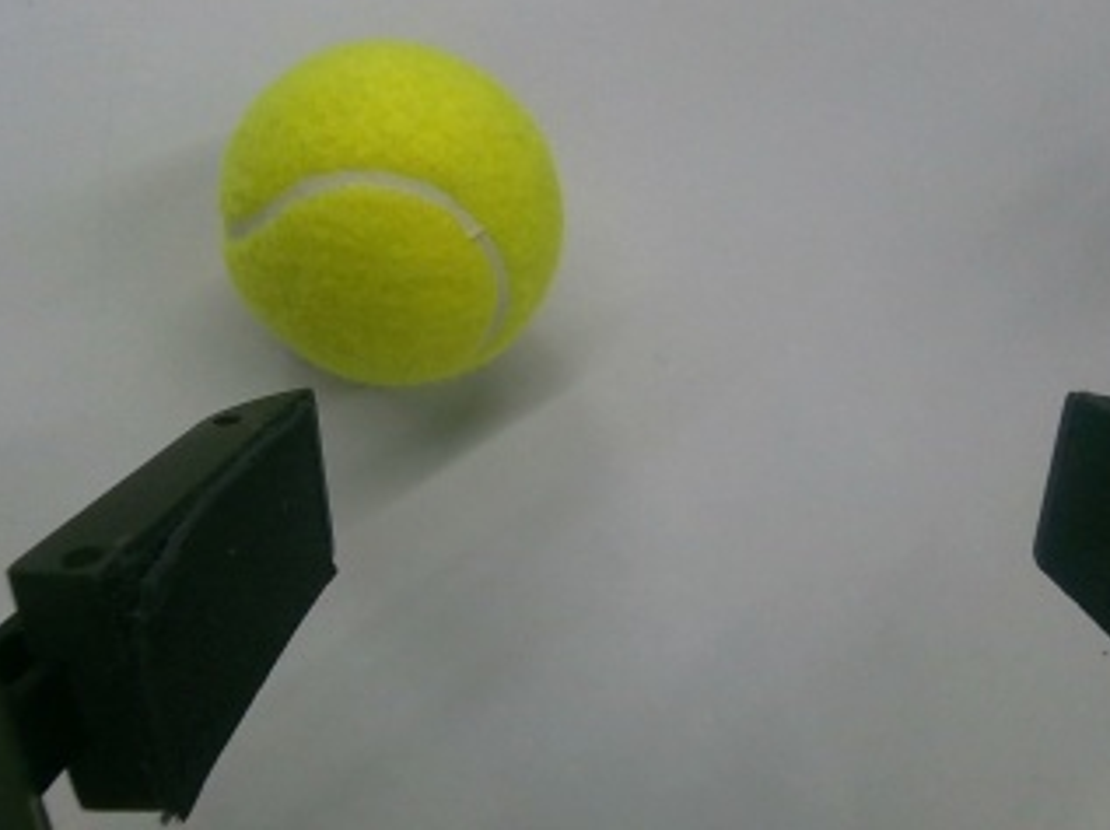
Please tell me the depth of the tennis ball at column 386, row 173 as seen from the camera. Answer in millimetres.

Approximately 123 mm.

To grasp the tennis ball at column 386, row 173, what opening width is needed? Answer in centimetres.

Around 5.9 cm, I'd say.

